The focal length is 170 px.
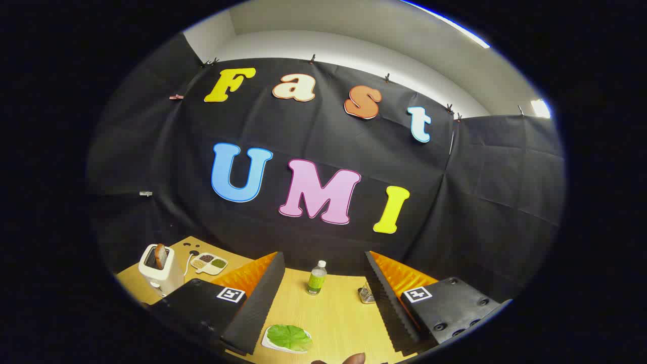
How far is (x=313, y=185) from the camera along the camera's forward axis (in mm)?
757

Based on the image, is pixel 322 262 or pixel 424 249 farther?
pixel 424 249

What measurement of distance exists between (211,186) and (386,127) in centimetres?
99.1

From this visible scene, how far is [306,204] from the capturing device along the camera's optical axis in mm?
762

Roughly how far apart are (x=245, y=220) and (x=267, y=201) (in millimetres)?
166

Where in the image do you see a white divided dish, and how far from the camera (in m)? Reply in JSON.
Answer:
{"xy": [209, 263], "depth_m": 0.538}

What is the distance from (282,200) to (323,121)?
0.480 metres

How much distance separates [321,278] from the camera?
53.7 cm

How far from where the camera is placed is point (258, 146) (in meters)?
0.719

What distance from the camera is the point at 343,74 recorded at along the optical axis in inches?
29.22

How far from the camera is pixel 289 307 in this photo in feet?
1.481

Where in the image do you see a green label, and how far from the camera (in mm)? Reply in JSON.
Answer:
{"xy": [316, 278], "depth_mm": 536}

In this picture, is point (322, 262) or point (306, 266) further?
point (306, 266)

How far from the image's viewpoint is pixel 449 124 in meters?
0.829

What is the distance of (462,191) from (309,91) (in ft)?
3.532

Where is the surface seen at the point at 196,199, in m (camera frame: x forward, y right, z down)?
(0.709, -0.732, 0.069)

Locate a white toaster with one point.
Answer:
(161,273)

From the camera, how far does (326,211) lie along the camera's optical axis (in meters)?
0.775

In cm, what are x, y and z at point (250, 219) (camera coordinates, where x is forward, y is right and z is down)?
(74.6, -38.5, 17.4)

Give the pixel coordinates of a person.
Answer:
(354, 358)

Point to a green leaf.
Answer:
(289, 337)

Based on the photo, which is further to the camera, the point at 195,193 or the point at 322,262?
the point at 195,193

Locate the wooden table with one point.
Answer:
(334, 313)
